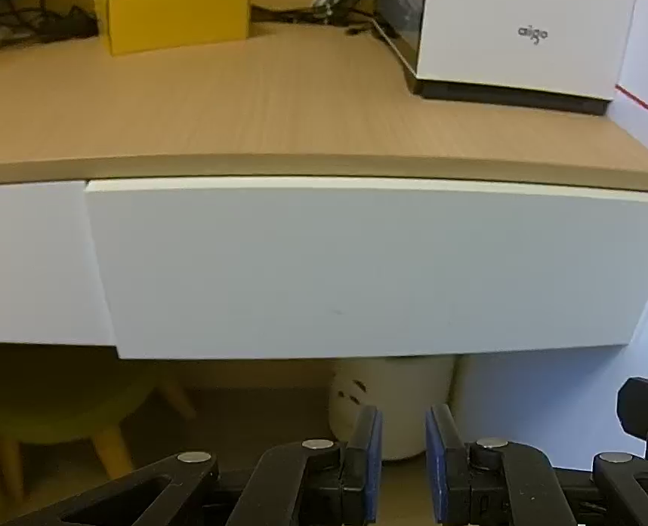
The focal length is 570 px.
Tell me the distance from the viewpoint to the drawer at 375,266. 41.2 centimeters.
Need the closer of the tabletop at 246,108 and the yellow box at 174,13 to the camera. The tabletop.
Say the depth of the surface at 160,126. 40.6 centimeters.
